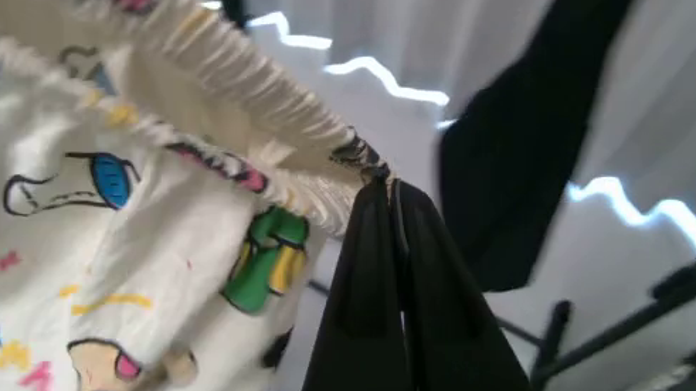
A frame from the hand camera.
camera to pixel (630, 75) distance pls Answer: Around 105.3 cm
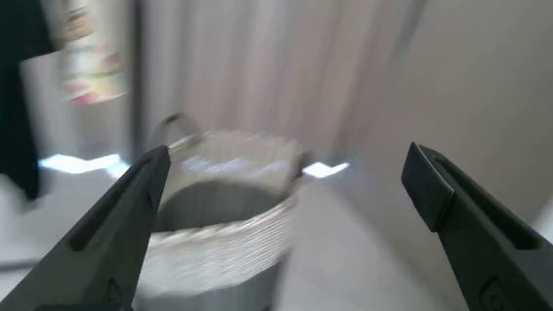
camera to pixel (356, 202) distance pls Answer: Around 147.7 cm
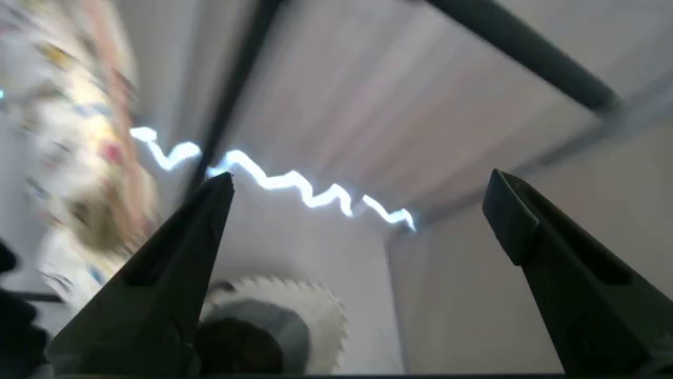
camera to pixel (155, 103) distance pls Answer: Around 108.3 cm
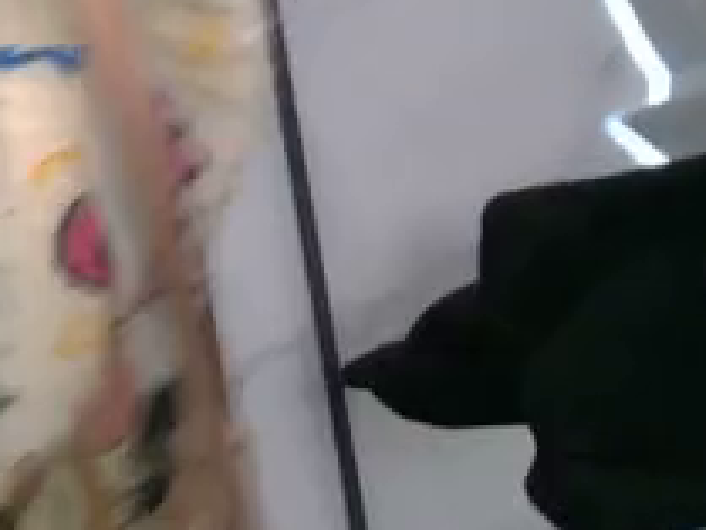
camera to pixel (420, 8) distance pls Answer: Around 136.9 cm
